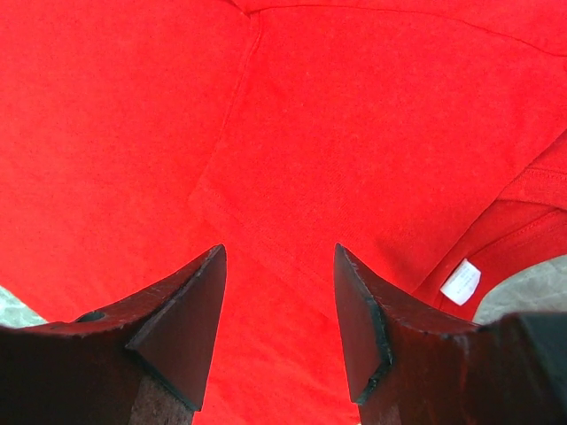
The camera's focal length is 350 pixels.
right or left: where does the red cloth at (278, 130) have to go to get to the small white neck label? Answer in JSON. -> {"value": "right"}
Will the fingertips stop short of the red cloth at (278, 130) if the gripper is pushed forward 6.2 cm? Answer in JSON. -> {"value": true}
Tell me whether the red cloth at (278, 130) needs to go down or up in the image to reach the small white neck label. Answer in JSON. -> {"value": "down"}
